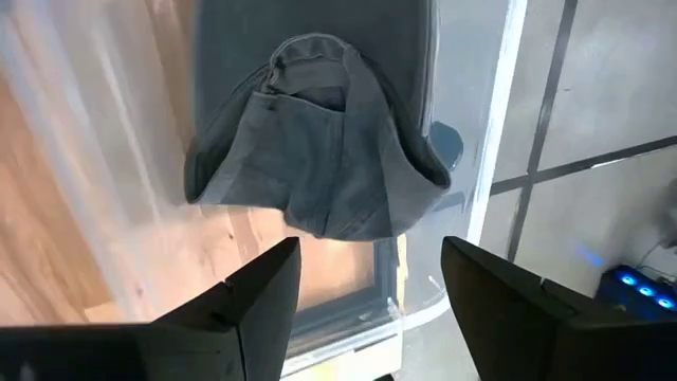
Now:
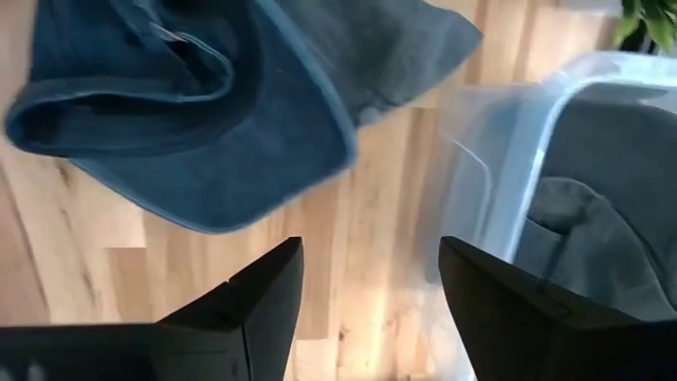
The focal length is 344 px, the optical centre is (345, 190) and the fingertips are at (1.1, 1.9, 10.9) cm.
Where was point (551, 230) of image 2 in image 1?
[327, 108]
